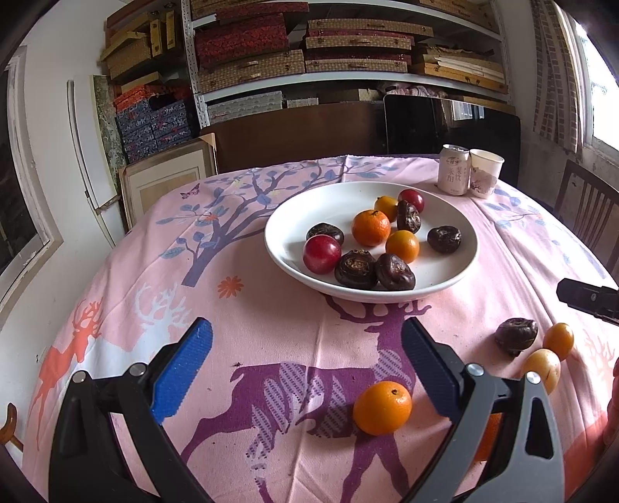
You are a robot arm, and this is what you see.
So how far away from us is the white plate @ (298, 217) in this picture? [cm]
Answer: 32.7
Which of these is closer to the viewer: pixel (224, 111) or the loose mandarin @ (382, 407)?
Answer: loose mandarin @ (382, 407)
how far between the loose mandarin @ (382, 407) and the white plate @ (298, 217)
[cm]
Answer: 26.2
